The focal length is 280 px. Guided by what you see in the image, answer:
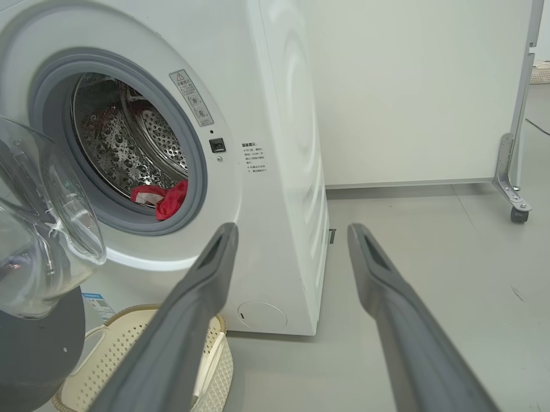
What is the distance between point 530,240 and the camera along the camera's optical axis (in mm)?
773

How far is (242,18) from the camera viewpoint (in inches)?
13.08

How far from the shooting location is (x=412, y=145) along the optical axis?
3.135ft

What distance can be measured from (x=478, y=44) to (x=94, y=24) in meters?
0.902

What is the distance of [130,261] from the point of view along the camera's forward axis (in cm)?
60.7

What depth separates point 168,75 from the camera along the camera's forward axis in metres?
0.399

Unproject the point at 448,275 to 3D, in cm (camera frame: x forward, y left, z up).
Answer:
(72.1, -45.7, -18.3)

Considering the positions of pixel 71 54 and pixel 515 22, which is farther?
pixel 515 22

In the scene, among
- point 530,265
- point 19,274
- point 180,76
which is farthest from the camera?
point 530,265

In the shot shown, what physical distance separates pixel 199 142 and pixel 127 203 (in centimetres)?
27.8

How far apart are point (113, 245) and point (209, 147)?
0.342m

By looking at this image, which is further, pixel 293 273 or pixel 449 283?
pixel 449 283

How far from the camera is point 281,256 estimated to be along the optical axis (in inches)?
19.75

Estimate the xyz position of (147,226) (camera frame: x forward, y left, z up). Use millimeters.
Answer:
(566, 255, -40)

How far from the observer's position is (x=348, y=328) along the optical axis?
2.093 ft

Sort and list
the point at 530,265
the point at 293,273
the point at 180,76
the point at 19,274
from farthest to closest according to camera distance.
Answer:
the point at 530,265 > the point at 293,273 > the point at 180,76 > the point at 19,274

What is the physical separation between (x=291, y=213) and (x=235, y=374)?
0.393 metres

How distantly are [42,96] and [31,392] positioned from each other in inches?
17.44

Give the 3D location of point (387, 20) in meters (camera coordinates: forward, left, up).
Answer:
(0.793, -0.306, 0.509)

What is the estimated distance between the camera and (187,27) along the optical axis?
348 mm

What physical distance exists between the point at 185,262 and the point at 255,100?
0.357 meters

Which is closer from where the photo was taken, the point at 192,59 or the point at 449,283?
the point at 192,59

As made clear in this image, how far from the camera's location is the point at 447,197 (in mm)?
1050
